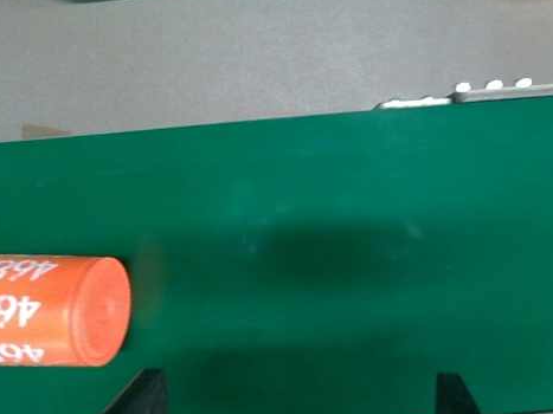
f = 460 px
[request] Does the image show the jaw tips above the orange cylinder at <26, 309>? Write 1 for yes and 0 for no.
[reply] 0
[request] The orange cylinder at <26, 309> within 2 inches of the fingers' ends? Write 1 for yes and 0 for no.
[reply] 0
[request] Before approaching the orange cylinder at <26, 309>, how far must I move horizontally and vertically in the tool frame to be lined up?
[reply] left by 4.2 inches, up by 0.9 inches
